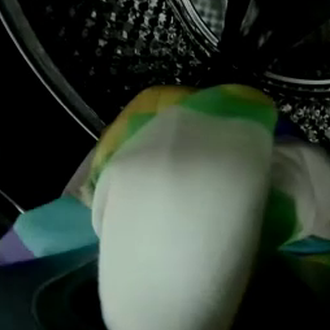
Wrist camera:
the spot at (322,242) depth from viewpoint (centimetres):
7.1
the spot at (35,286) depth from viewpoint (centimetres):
6.0
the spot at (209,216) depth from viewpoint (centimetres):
5.8
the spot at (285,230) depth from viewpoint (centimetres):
7.3
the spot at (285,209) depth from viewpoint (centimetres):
7.2
